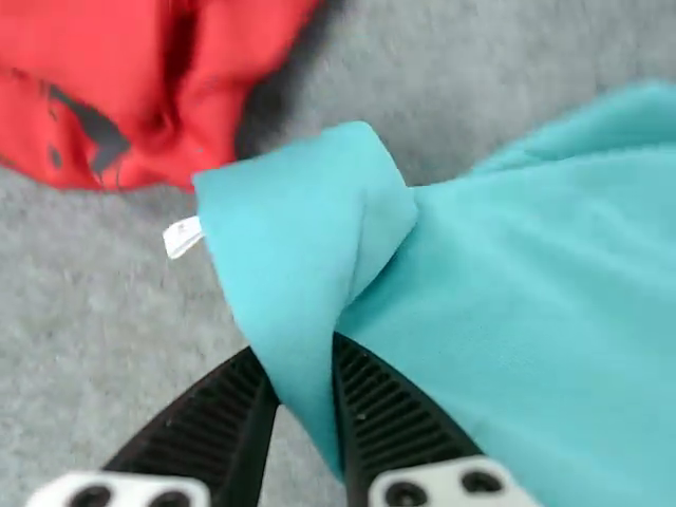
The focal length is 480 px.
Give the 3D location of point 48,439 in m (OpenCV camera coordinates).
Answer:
(-0.144, 0.098, 0.249)

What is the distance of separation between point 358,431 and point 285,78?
0.504 feet

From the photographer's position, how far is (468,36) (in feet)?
0.644

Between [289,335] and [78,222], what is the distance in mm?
146

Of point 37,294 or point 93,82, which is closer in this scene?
point 93,82

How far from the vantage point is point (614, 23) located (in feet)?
0.640

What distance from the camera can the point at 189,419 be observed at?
0.092 metres

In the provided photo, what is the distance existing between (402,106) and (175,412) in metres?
0.157

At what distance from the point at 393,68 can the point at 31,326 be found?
205 mm

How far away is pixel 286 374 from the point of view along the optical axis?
0.115 m

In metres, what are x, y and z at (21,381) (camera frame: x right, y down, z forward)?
(-0.151, 0.065, 0.239)

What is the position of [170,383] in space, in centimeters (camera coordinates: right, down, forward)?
(-7.7, 6.6, 24.0)

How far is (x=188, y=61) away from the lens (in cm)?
15.7

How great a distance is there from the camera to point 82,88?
0.525ft

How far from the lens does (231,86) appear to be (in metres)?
0.163

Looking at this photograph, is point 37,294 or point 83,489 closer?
point 83,489

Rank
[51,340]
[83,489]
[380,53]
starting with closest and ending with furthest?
[83,489]
[380,53]
[51,340]

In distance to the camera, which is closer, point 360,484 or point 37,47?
point 360,484

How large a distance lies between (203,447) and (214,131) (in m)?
0.114

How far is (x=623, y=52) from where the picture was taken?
0.198 metres

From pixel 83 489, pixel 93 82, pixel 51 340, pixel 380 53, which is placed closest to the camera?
pixel 83 489

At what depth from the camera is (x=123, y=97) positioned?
156mm

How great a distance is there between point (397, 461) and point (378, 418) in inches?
0.46
